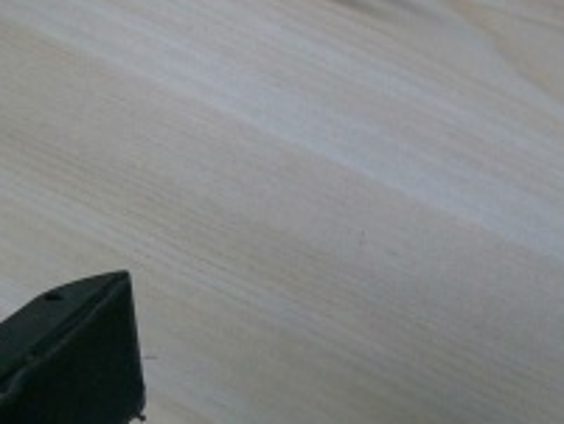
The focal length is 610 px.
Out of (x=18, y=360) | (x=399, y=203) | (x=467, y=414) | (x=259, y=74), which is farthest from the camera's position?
(x=259, y=74)

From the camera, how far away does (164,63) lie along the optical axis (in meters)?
0.209

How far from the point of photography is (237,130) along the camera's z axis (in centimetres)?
19.5

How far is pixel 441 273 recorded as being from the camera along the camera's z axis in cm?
16.8

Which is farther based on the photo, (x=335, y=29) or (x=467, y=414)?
(x=335, y=29)

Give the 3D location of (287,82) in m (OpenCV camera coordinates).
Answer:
(0.003, -0.041, 0.199)

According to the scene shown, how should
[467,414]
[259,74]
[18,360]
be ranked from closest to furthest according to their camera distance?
[18,360] < [467,414] < [259,74]

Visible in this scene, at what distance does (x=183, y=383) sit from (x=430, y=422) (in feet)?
0.221

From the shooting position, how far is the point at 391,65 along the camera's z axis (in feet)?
0.642

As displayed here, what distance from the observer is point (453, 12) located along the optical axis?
0.200m

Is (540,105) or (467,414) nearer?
(467,414)

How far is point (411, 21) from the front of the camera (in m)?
0.201

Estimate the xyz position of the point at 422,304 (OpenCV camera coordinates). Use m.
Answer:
(0.039, 0.026, 0.166)

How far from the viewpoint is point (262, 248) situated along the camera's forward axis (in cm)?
18.0

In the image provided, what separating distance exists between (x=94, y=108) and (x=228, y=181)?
51 millimetres

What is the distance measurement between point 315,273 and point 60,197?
0.266 feet

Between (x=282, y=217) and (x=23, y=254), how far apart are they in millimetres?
76

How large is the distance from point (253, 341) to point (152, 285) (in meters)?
0.034

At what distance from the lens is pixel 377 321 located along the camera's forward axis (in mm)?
166

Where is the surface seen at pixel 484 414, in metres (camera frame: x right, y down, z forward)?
(0.053, 0.054, 0.152)

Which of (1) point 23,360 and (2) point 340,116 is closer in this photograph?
(1) point 23,360

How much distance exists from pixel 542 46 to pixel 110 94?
0.458 ft

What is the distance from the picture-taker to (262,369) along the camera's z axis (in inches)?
6.56
